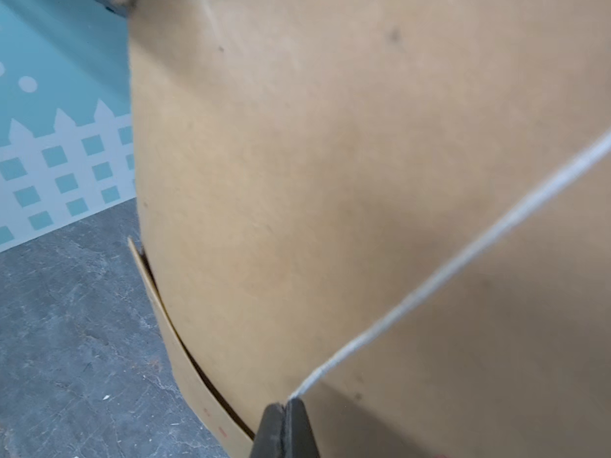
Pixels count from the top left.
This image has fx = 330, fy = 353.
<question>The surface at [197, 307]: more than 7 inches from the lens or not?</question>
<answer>Nope.</answer>
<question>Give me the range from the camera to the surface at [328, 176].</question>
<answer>Around 3.0 inches.</answer>
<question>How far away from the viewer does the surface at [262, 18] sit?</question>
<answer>Around 2.6 inches.</answer>
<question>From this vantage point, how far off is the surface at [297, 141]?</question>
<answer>Around 2.9 inches.</answer>
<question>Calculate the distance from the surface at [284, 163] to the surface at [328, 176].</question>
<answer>Around 0.4 inches.</answer>
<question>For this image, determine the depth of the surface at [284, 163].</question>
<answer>Around 3.0 inches.</answer>
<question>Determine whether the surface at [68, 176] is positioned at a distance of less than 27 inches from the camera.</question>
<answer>Yep.</answer>
